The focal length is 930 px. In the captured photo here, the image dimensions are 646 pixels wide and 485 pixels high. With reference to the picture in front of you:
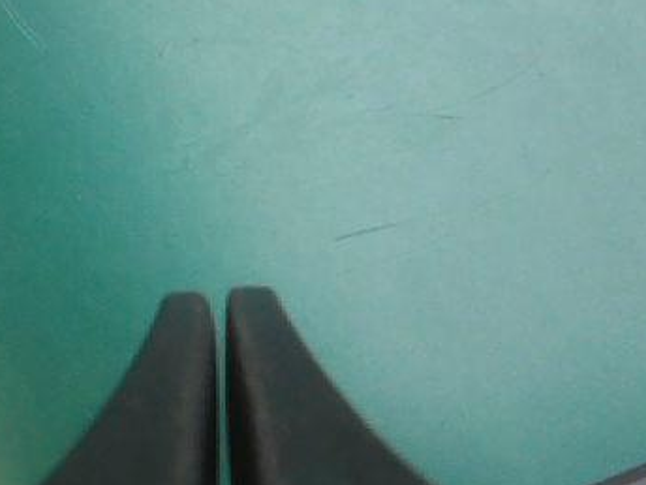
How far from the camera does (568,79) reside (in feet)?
0.781

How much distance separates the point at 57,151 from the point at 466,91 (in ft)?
0.340

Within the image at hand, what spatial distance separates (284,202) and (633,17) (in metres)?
0.100

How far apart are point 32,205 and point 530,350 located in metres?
0.123

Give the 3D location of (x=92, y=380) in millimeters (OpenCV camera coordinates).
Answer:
(-54, 32, 219)

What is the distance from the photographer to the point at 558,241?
0.233m

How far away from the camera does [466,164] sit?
0.233 meters

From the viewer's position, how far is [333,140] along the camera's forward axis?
23.1 centimetres

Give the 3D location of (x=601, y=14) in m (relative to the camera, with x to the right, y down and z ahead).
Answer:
(0.070, -0.058, 0.241)

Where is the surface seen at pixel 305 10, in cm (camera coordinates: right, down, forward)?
(-0.4, -5.9, 23.5)

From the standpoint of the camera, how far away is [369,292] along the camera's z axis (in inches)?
8.97

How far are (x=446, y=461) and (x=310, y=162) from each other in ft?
0.244

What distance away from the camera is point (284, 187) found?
0.229 meters

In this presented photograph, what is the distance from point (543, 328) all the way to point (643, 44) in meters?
0.076

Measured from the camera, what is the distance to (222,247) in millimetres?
226

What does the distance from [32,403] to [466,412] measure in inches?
3.93

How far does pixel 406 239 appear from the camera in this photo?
230 mm

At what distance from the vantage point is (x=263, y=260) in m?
0.226
